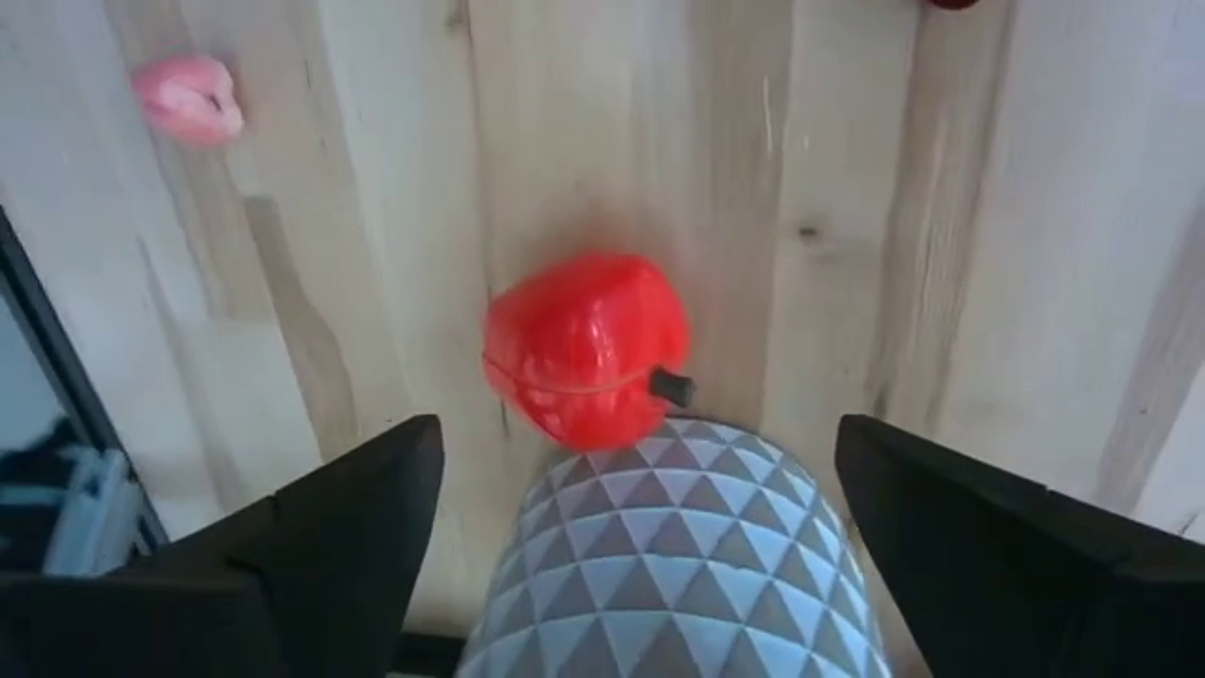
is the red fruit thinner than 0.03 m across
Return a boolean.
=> False
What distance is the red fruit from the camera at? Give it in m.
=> 0.162 m.
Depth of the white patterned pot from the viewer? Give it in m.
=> 0.160 m.
